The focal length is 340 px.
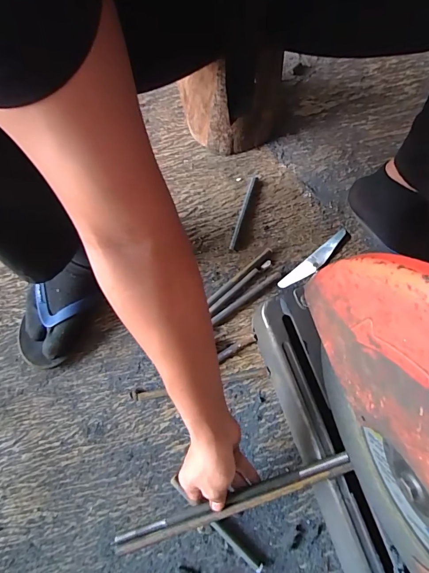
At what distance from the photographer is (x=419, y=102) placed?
698mm

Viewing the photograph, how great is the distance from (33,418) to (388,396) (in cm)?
48.4

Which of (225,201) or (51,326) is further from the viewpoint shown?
(225,201)

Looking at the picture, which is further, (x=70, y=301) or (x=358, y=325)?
(x=70, y=301)

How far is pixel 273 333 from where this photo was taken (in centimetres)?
48.4

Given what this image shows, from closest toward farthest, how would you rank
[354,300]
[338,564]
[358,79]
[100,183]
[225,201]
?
[100,183]
[354,300]
[338,564]
[225,201]
[358,79]

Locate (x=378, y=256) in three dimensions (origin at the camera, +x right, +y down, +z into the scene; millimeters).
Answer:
(111, -21, 232)

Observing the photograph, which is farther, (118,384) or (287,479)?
(118,384)

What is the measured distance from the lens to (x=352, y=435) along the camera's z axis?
0.392 metres

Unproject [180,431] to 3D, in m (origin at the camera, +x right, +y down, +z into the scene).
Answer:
(-0.050, 0.213, 0.503)

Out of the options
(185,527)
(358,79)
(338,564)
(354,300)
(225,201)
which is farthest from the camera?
(358,79)

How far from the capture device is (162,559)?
45.6 centimetres

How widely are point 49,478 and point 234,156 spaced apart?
61.0 centimetres

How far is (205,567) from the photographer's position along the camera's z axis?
1.493 ft

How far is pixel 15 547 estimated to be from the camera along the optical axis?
1.500 ft

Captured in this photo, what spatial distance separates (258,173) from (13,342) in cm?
50.7

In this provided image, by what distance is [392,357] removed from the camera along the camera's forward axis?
8.85 inches

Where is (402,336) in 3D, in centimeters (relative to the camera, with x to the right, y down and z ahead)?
(11.7, 3.1, 21.3)

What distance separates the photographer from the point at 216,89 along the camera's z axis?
0.529 meters

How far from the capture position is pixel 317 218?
615 millimetres

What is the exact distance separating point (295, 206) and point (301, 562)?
54.0 centimetres

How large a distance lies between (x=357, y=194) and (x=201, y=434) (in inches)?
17.99

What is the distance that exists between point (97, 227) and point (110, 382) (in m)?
0.331
